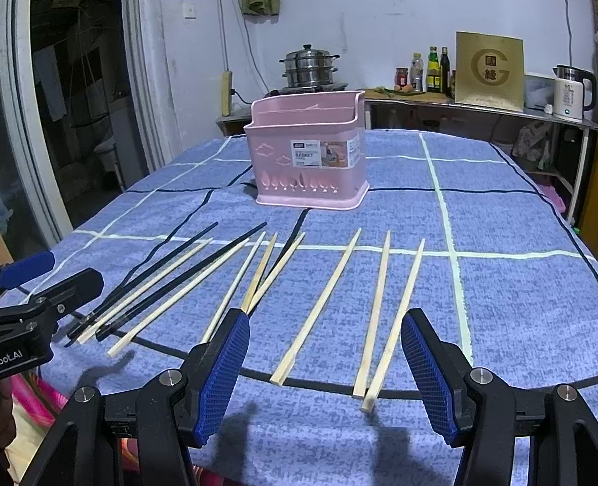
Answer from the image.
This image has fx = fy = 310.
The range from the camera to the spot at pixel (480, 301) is 22.1 centimeters.
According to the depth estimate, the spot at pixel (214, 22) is 126.3 centimeters from the camera.
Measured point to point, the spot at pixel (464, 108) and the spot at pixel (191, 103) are 119.6 centimeters apart.
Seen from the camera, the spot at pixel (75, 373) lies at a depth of 20.2 centimeters.
